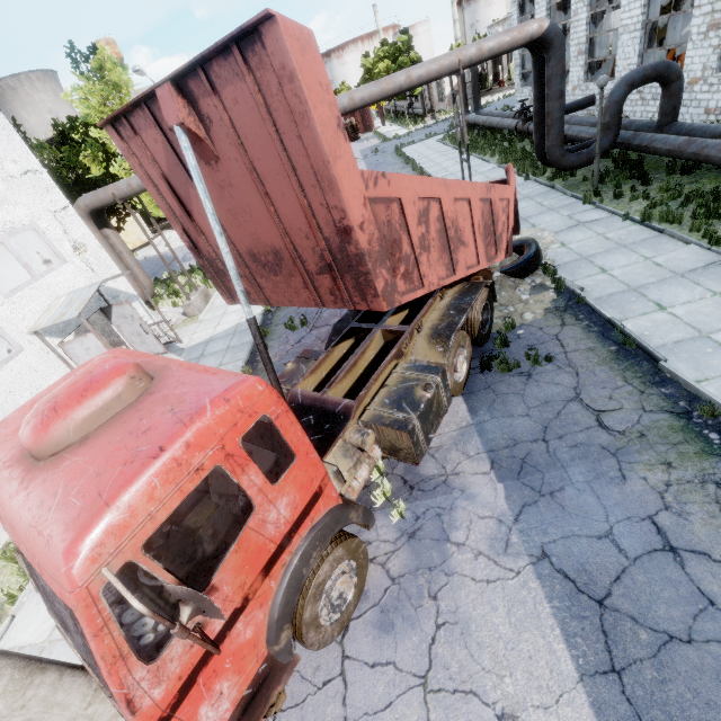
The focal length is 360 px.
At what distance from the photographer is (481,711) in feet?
12.2

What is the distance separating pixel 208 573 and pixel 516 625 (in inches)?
138

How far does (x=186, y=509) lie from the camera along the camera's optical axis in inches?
170

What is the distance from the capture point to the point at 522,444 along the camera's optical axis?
5.95 metres

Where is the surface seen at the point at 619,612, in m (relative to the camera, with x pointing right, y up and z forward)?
(2.85, -2.78, 3.98)

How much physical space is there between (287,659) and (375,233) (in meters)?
4.39

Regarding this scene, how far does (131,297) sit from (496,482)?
14.3 metres

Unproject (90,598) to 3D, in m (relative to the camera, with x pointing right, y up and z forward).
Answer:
(-1.59, -1.40, 2.12)

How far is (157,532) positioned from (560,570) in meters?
4.93

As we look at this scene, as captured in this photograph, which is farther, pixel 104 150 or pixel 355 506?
pixel 104 150

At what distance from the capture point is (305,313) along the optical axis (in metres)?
12.4

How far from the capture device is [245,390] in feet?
9.57

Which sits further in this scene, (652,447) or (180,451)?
(652,447)

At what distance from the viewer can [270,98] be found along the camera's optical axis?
10.0 ft

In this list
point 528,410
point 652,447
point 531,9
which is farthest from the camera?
point 531,9

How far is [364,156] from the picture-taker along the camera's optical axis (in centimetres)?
3728

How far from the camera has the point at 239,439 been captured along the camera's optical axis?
112 inches

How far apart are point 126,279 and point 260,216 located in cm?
1259

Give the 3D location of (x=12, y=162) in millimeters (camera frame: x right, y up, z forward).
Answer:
(-10213, 5810, 10594)

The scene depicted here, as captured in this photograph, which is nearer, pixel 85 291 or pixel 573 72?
pixel 85 291

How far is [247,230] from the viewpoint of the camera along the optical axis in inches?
173

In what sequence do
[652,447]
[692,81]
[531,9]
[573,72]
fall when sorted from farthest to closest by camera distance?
[531,9]
[573,72]
[692,81]
[652,447]

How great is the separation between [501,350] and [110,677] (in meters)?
7.58
